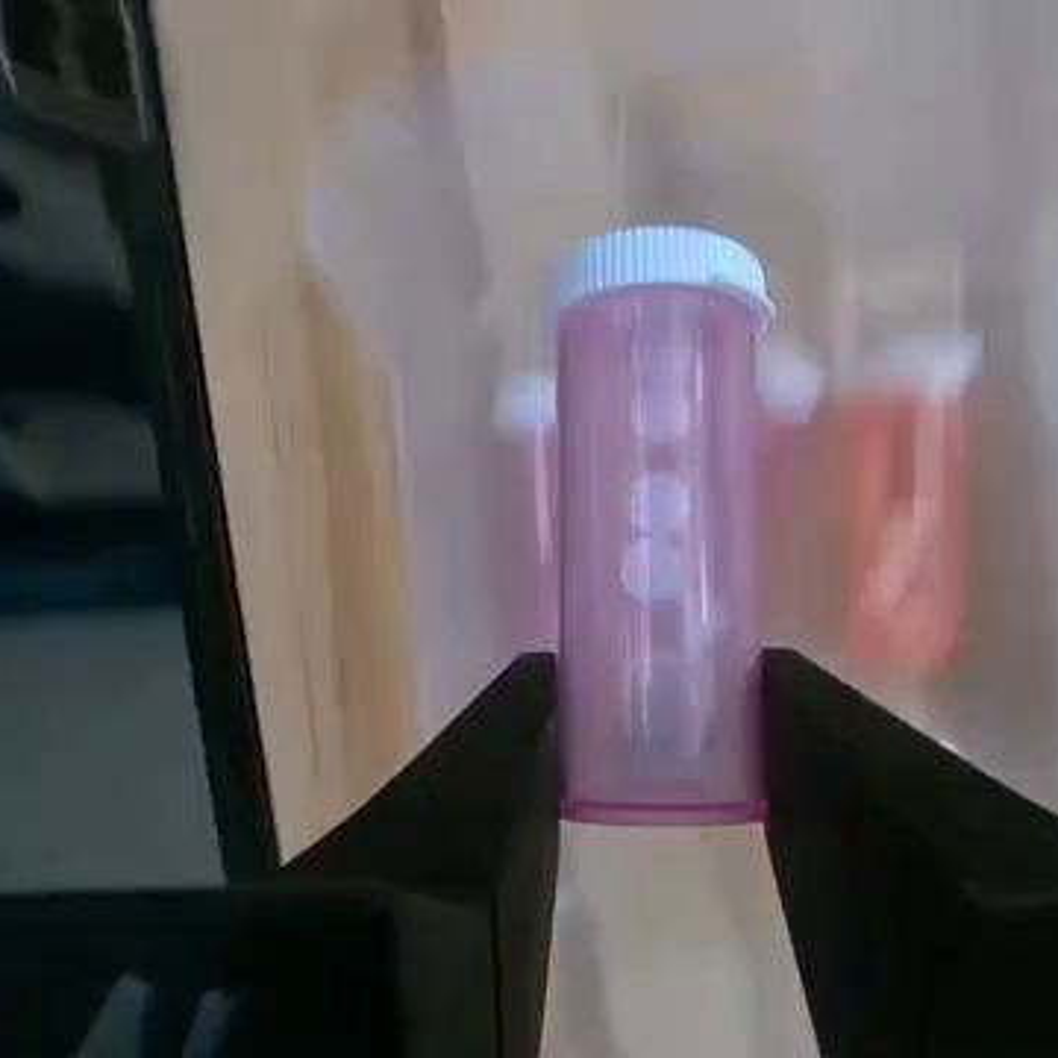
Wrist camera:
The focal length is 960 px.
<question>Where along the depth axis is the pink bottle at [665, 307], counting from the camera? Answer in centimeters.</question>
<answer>10.0</answer>
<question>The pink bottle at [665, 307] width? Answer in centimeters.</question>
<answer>2.0</answer>
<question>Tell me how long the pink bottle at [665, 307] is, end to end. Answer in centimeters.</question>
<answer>6.1</answer>
